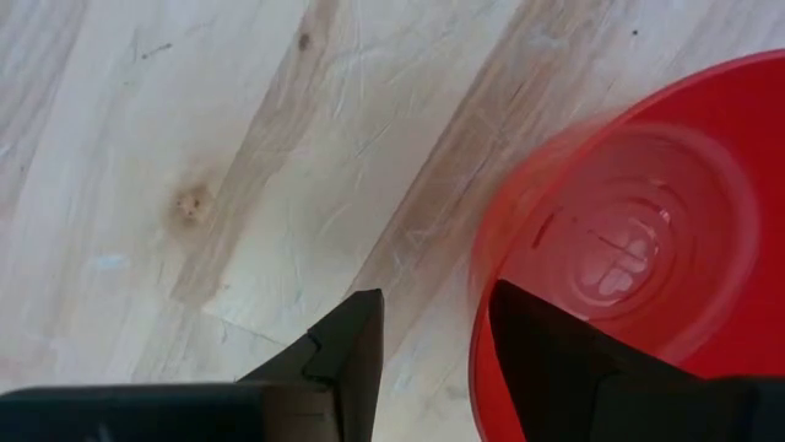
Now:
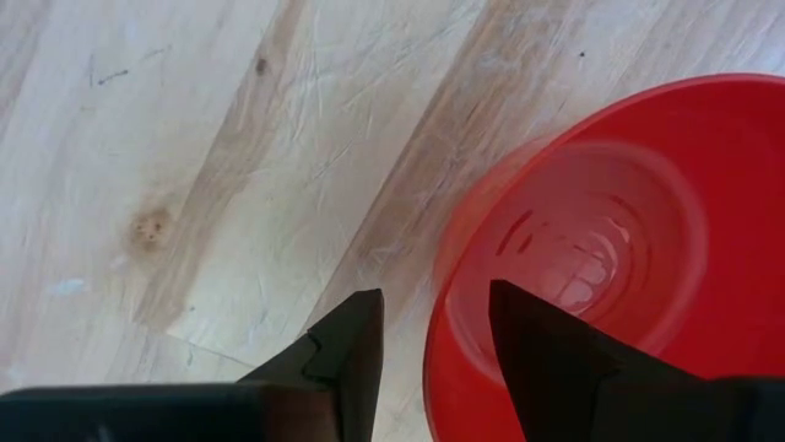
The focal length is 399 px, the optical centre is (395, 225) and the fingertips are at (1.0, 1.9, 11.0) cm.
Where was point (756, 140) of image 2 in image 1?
out of view
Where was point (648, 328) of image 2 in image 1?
[690, 319]
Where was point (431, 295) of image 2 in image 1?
[468, 279]
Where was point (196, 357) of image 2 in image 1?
[231, 336]
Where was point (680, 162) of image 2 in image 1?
[735, 146]
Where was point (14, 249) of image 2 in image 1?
[59, 224]
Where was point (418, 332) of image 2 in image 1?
[452, 317]
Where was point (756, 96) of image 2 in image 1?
out of view
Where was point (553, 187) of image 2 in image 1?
[598, 171]
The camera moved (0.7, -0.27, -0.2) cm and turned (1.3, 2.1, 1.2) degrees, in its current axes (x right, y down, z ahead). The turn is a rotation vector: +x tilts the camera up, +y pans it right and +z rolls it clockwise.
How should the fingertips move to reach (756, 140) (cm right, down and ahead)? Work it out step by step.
In image 1: out of view, so can't triangulate
Depth by eye ~ 11.1 cm
Right of the camera ~ 10.2 cm
Down from the camera ~ -2.4 cm
From the fingertips = (right, down, depth) - fingertips = (10.2, -2.4, 11.1) - (1.0, 1.9, 11.0) = (9.2, -4.3, 0.1) cm
Is that point where the fingertips would close? no
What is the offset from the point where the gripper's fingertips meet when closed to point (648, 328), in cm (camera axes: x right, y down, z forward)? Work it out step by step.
In image 1: (690, 319)
Lens distortion: small
With the camera's turn undone = (690, 319) rotated by (-1.3, -2.1, -1.2) degrees = (671, 320)
Parallax in x = 671 - 648 = 23 px
Pixels from centre = 671 - 395 = 276 px
Depth = (focal length * move right - pixels from centre * move ahead) / parallax = (399 * 0.7 - 276 * (-0.2)) / 23 = (279.3 - (-55.2)) / 23 = 334.5 / 23 = 14.5 cm
Right of the camera = (x - centre x) * depth / focal length = (648 - 395) * 14.5 / 399 = 9.2 cm
Down from the camera = (y - centre y) * depth / focal length = (328 - 225) * 14.5 / 399 = 3.7 cm
From the fingertips = (right, down, depth) - fingertips = (9.2, 3.7, 14.5) - (1.0, 1.9, 11.0) = (8.2, 1.8, 3.5) cm
Is that point where the fingertips would close? no
